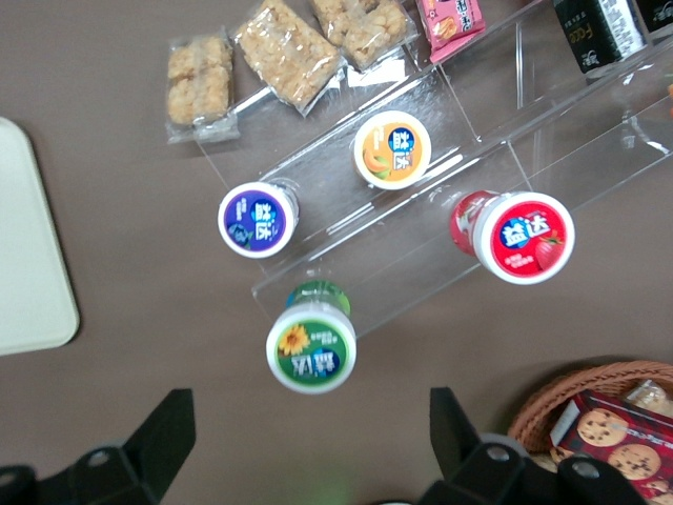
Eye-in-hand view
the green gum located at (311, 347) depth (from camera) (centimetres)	24.3
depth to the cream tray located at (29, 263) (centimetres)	46.9
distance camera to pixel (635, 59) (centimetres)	29.8
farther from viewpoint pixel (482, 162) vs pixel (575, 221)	pixel (575, 221)
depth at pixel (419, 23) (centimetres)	41.0
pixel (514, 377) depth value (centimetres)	49.7
